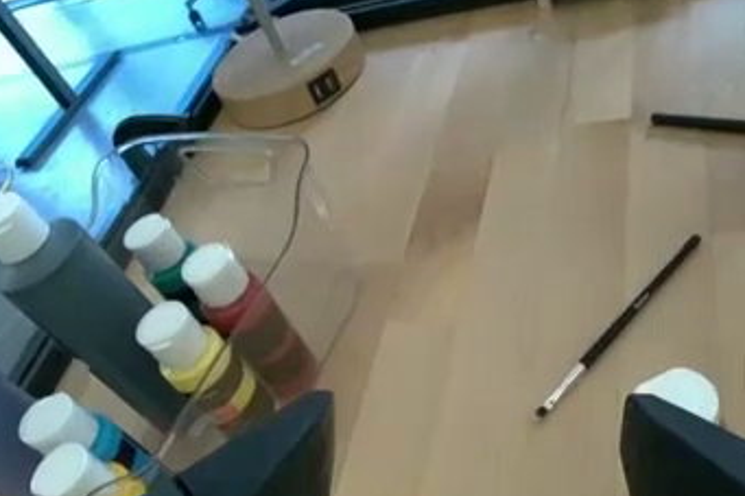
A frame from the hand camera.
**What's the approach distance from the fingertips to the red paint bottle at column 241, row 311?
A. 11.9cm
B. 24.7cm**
B

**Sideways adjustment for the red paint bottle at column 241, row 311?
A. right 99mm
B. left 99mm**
B

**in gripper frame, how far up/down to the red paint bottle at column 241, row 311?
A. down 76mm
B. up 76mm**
A

